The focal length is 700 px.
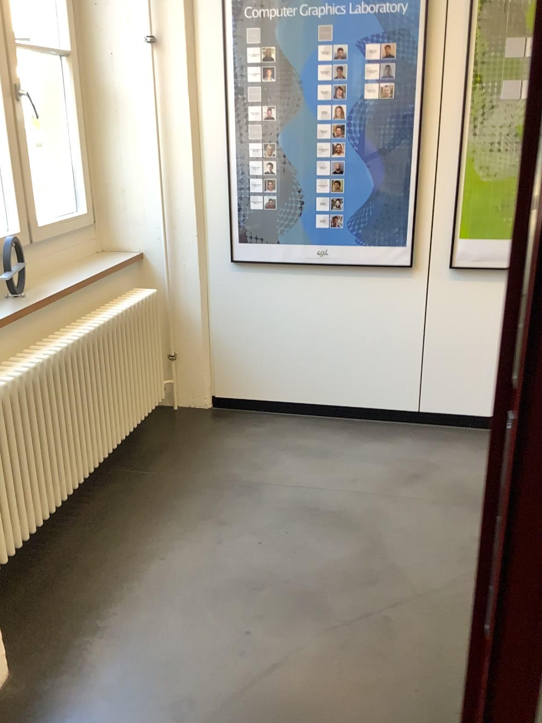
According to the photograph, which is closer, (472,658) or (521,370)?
(521,370)

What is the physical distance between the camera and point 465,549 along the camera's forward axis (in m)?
2.67

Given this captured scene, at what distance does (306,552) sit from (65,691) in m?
1.00

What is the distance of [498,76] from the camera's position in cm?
307

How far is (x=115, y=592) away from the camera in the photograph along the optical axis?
2.42 metres

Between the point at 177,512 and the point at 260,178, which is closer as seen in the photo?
the point at 177,512

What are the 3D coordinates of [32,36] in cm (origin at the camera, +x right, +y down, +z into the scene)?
(-102, -139, 303)

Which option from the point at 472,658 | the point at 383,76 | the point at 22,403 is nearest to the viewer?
the point at 472,658

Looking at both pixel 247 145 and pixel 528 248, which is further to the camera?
pixel 247 145

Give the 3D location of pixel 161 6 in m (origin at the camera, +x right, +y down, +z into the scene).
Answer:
(-0.50, -1.63, 3.25)

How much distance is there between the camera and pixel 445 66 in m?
3.13

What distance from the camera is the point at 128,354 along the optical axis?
331 centimetres

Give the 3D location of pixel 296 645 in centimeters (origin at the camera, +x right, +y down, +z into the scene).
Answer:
(8, 88, 217)

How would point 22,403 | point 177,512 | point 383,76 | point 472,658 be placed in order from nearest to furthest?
point 472,658
point 22,403
point 177,512
point 383,76

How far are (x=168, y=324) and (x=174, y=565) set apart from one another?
1.57 metres

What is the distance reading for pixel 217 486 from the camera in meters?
3.12

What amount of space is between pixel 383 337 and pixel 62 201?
1.71m

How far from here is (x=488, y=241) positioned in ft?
10.9

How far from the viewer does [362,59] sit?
3.17 metres

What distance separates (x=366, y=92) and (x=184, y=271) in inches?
49.6

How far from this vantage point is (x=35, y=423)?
2.48m

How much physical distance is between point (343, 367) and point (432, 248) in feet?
2.51

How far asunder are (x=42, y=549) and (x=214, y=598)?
730mm
